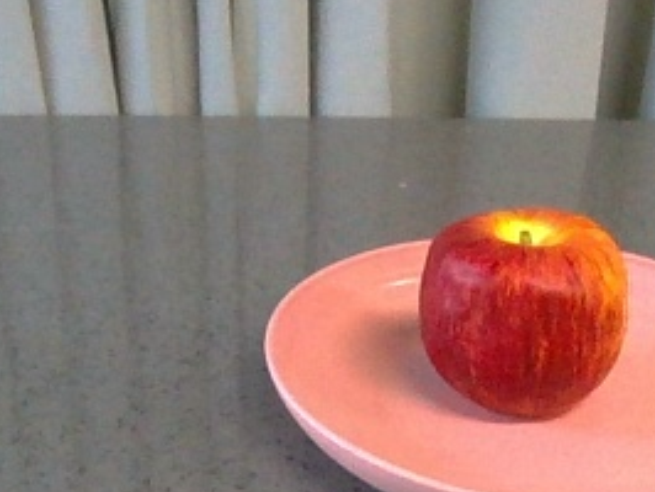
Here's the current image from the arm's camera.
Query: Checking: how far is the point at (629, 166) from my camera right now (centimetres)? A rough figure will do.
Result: around 64 centimetres
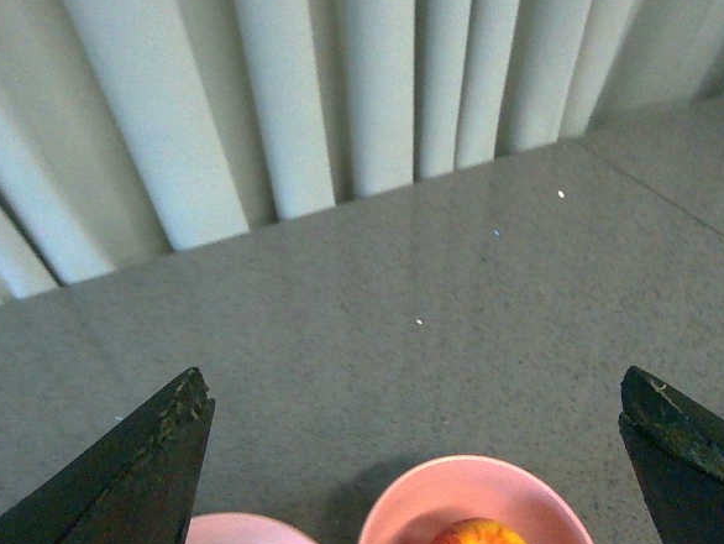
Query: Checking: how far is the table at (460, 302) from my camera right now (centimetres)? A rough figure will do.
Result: around 47 centimetres
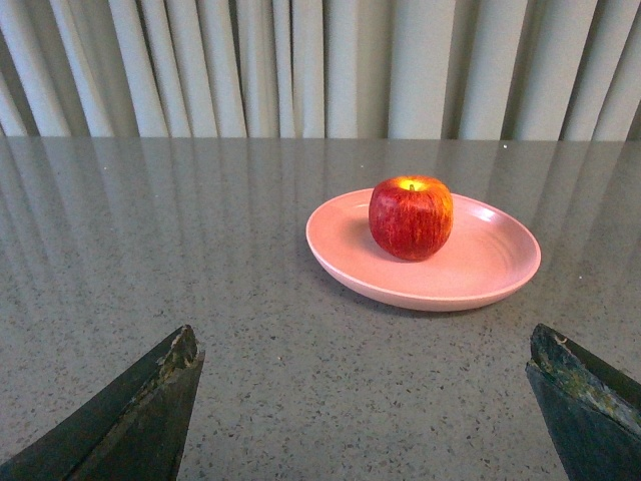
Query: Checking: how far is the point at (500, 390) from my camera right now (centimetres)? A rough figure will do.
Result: around 23 centimetres
